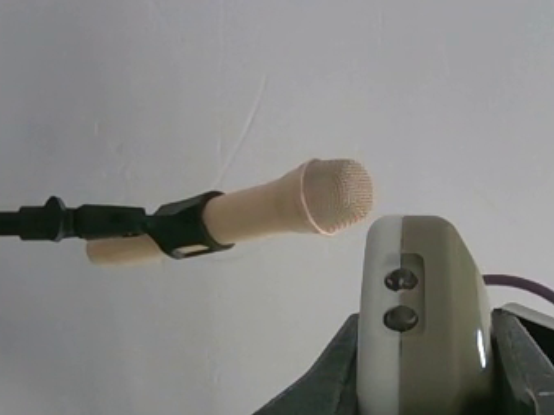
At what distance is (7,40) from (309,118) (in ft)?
0.829

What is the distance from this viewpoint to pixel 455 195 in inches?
26.86

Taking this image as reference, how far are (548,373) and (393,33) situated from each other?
59.1 centimetres

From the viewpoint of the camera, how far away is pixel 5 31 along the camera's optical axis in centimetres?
64.7

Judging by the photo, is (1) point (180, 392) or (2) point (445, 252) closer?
(2) point (445, 252)

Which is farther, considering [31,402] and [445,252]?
[31,402]

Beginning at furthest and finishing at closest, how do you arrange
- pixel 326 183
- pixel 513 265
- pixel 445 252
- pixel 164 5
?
pixel 513 265, pixel 164 5, pixel 326 183, pixel 445 252

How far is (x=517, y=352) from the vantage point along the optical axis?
4.51 inches

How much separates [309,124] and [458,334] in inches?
22.57

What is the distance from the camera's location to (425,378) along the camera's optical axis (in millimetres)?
99

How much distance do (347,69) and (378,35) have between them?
44 millimetres

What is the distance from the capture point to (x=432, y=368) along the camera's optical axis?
0.100 meters

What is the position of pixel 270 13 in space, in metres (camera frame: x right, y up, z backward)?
(-0.002, 0.173, -0.655)

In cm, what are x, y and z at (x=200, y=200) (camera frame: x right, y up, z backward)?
(-4.8, 0.4, -49.7)

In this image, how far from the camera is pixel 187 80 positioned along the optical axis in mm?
660

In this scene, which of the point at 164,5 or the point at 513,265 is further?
the point at 513,265

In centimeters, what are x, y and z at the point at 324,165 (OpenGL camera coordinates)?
(3.1, 2.6, -44.4)

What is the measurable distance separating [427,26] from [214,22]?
7.58 inches

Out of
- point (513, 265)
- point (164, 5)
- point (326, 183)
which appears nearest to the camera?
point (326, 183)

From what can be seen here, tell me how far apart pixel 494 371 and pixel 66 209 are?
40.0 centimetres

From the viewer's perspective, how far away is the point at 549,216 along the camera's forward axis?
688 millimetres

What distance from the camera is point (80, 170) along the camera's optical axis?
66.4 cm

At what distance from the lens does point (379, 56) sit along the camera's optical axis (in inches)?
26.10
